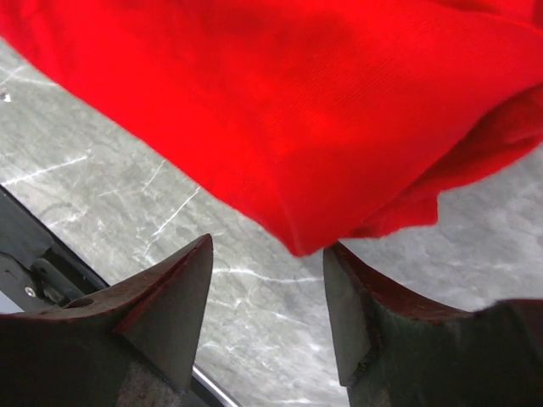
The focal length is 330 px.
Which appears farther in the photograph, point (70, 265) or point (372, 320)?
point (70, 265)

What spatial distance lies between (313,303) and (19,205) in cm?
21.9

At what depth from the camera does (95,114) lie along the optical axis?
0.175 metres

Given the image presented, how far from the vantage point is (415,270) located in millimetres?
162

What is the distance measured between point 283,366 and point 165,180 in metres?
0.154

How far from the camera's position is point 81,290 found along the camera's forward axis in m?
0.254

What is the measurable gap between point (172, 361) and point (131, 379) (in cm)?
2.7

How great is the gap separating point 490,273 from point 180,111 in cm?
15.5

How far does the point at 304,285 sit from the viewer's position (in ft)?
0.624

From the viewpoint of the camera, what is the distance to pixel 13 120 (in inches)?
7.75

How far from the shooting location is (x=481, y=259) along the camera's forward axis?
5.85 inches

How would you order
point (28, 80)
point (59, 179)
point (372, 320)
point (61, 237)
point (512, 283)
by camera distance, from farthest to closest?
point (61, 237) > point (59, 179) > point (28, 80) > point (512, 283) > point (372, 320)

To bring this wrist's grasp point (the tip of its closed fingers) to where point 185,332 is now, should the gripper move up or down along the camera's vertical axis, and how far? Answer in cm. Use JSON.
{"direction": "down", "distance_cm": 2.5}

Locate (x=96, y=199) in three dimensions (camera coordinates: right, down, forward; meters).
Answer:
(-0.115, -0.001, 0.209)

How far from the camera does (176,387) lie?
3.97 inches

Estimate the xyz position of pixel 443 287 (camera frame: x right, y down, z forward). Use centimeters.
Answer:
(8.1, 4.2, 16.2)

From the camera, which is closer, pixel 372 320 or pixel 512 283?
pixel 372 320

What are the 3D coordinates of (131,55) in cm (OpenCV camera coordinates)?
(-5.9, -5.9, 13.2)

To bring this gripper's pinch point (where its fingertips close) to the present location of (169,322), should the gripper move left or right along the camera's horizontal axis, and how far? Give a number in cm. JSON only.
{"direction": "left", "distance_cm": 2.5}

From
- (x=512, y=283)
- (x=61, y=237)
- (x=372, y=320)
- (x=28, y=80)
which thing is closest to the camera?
(x=372, y=320)

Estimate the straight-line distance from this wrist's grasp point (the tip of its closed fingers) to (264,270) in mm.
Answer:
49

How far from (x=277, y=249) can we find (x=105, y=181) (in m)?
0.111

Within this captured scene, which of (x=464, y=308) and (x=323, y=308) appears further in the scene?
(x=323, y=308)

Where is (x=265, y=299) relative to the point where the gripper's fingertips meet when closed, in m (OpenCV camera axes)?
(-0.003, 0.042, 0.057)

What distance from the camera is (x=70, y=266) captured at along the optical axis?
0.256 meters

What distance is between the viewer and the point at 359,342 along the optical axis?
0.082 meters

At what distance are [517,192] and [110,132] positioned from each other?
0.635 ft
